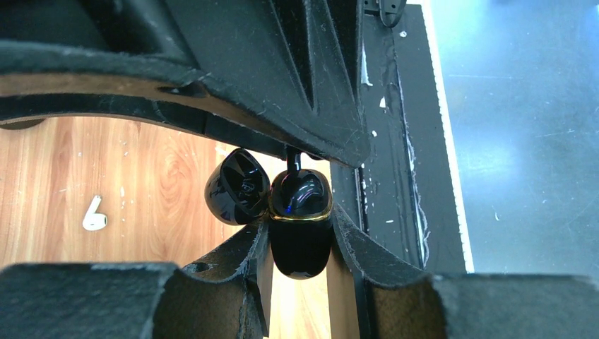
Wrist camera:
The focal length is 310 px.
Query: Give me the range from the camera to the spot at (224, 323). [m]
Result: 0.054 m.
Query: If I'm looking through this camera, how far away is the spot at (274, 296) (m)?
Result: 0.304 m.
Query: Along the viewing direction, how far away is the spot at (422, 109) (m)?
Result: 0.389 m.
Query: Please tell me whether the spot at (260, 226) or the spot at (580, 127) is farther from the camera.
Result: The spot at (580, 127).
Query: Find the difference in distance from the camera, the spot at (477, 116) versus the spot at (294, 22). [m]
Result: 0.332 m.
